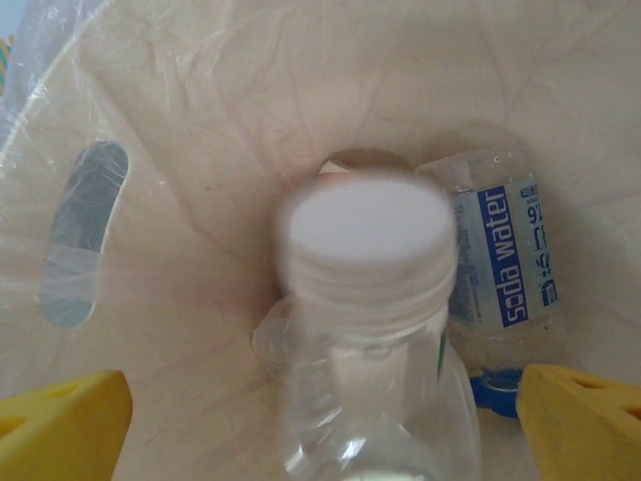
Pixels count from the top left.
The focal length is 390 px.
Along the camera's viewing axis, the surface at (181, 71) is 181 millimeters out.
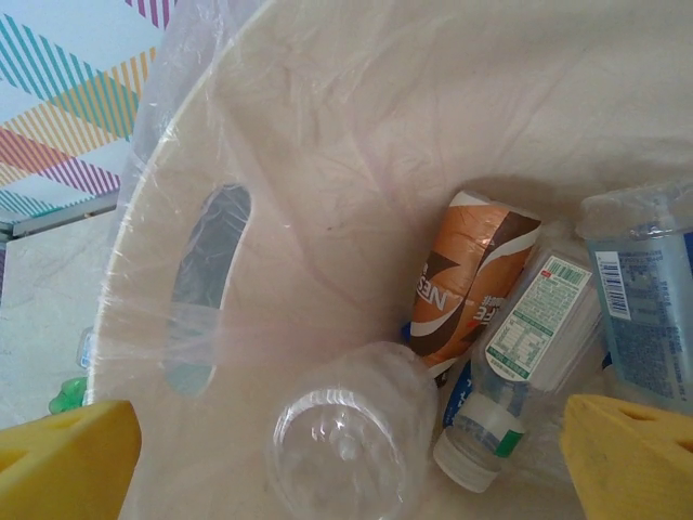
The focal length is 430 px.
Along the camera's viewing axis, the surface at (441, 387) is 310 millimeters out.
